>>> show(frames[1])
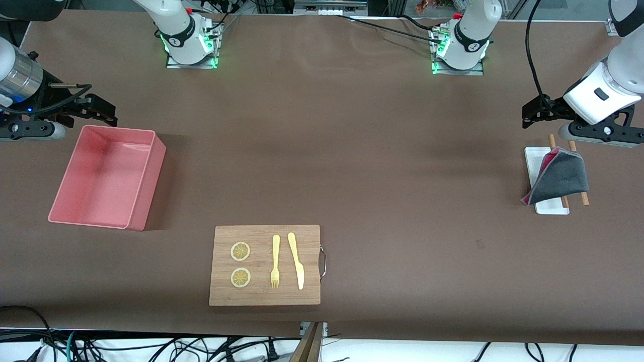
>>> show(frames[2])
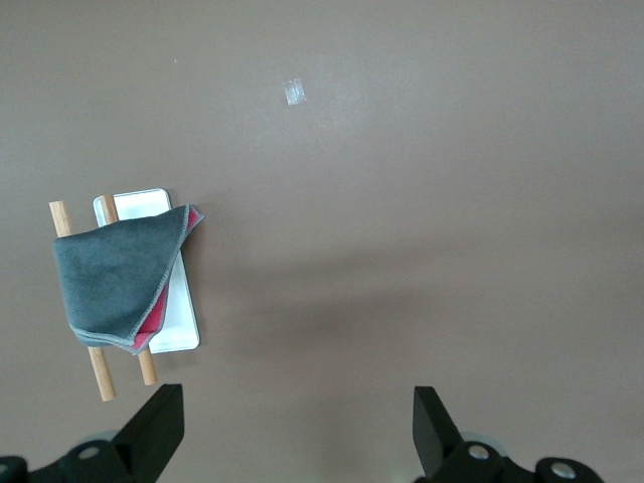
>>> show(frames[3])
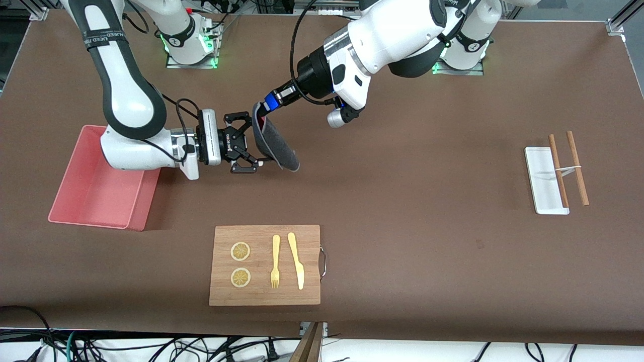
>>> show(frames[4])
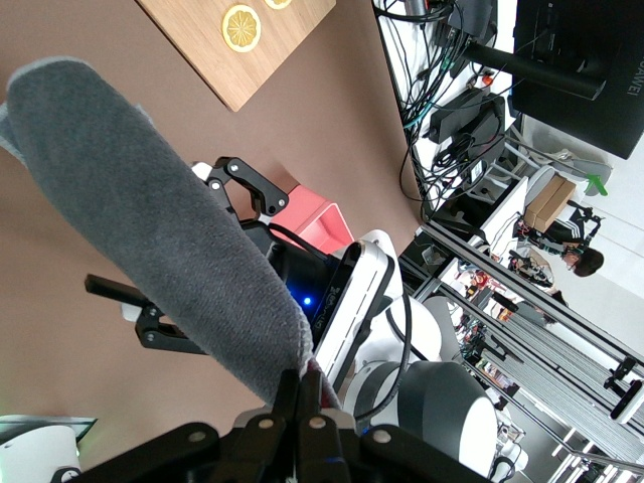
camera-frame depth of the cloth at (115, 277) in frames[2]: about 17.6 inches
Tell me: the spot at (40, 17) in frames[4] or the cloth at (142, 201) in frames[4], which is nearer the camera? the cloth at (142, 201) in frames[4]
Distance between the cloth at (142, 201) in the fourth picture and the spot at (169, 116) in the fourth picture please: about 17.3 inches
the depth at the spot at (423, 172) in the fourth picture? about 45.6 inches
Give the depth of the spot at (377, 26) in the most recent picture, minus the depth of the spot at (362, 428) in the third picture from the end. 4.6 inches
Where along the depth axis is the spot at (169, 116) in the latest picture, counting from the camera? about 21.6 inches
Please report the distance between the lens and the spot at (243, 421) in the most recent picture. about 5.0 inches
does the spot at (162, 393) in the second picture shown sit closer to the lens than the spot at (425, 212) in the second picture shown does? yep
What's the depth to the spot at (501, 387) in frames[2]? about 23.1 inches
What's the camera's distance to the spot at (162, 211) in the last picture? about 6.6 inches
